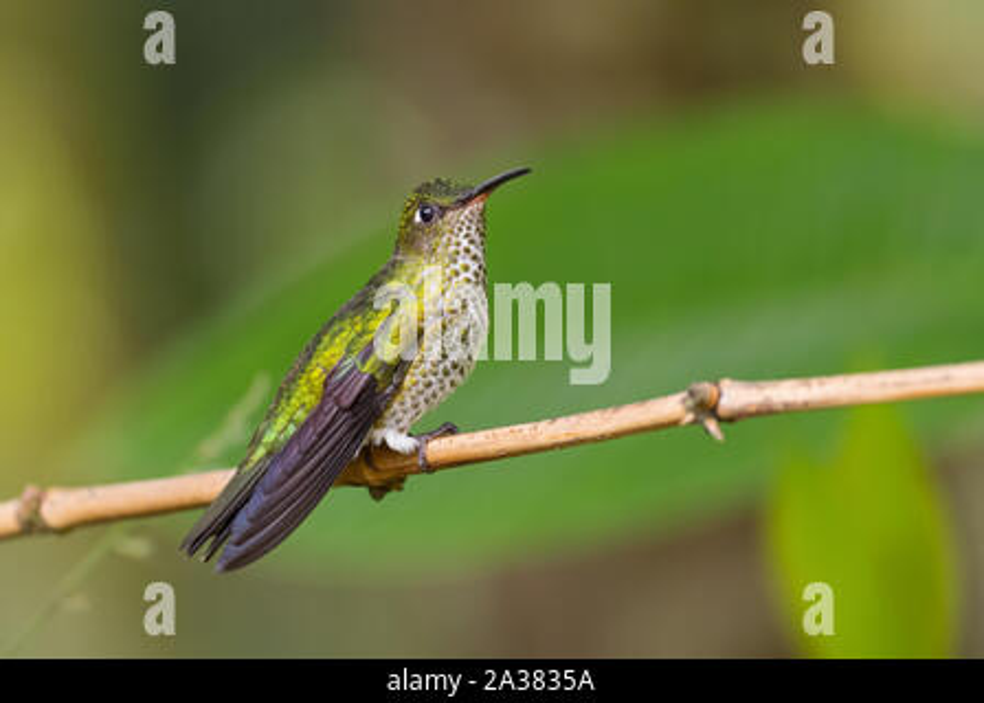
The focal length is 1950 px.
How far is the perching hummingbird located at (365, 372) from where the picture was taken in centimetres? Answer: ~35.0 centimeters
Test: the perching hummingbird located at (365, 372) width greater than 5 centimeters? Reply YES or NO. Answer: NO
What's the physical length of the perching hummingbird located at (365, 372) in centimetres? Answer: ~9.1 centimeters
